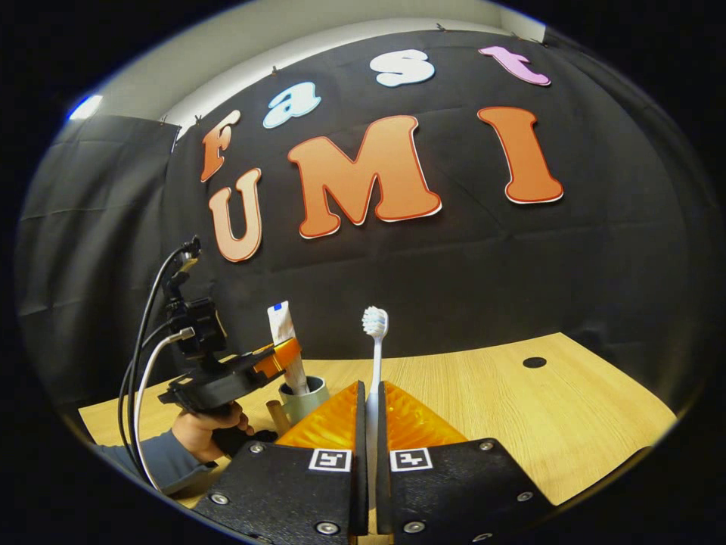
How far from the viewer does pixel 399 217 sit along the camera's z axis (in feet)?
1.748

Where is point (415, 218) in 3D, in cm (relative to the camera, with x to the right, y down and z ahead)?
(11.8, -13.9, 52.3)

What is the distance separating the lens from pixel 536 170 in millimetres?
395

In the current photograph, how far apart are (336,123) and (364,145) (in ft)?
0.451

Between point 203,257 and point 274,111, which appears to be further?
point 203,257

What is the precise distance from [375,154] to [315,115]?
275mm

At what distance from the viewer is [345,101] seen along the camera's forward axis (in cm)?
53.1

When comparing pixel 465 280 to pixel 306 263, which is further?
pixel 306 263

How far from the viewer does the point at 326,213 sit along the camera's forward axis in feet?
1.952

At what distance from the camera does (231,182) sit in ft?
2.336

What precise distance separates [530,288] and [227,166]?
3.437 ft

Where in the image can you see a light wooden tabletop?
(561, 425)

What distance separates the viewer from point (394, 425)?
0.297ft

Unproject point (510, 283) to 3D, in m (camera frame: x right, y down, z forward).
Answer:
(0.336, 0.026, 0.480)

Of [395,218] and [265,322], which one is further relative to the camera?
[265,322]

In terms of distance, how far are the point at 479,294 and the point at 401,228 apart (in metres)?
0.248

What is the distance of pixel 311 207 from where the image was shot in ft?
1.992

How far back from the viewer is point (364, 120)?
0.521m
